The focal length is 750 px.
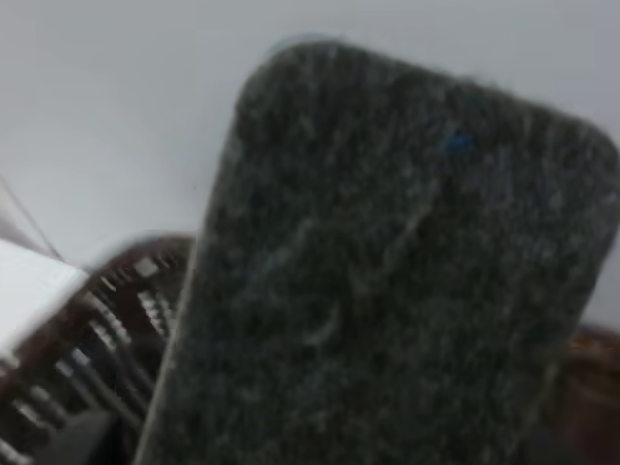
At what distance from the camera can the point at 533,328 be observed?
0.280ft

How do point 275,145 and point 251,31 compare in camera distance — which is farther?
point 251,31

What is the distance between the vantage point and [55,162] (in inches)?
18.37

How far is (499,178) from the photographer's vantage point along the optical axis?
0.267 feet

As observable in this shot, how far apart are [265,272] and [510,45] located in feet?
0.687

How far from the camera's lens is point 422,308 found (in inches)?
3.33

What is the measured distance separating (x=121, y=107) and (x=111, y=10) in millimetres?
62

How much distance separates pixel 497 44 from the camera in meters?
0.269

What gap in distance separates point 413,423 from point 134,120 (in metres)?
0.338

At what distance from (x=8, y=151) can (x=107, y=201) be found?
7.6cm

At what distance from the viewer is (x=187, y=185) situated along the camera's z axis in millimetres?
419

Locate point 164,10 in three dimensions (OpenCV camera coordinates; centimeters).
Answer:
(-6.4, -9.7, 33.0)

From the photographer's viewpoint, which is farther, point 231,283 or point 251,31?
point 251,31

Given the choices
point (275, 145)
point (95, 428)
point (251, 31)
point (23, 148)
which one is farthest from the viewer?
point (23, 148)

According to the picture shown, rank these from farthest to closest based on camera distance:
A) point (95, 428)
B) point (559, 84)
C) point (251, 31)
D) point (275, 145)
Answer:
1. point (251, 31)
2. point (559, 84)
3. point (95, 428)
4. point (275, 145)

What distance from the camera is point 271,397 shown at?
0.087 m

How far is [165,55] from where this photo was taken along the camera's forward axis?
1.149ft

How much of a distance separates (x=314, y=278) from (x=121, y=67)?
31.5 cm

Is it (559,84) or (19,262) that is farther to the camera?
(19,262)

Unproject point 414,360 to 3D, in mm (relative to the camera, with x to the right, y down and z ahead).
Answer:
(12, 15, 86)

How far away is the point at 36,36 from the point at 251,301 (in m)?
0.347

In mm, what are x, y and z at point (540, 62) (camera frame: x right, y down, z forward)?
(79, -58, 266)

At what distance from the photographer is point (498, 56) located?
272mm
